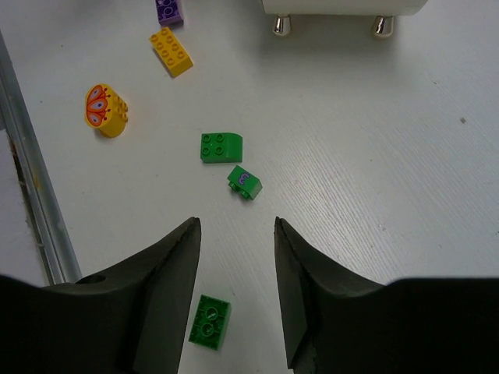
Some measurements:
Operator: I'm curious how wide the yellow-orange brick at (174, 56) is. No need to be exact. Say it as you would aloud.
Robot: three centimetres
Operator: How far should the jaws open to grab the small green brick at (221, 147)? No need to be exact. Say it as you would aloud.
Robot: five centimetres
Operator: What distance is there between the yellow-orange brick at (174, 56) and the small green brick at (221, 147)? No need to be exact. Say it as you would aloud.
Robot: fifteen centimetres
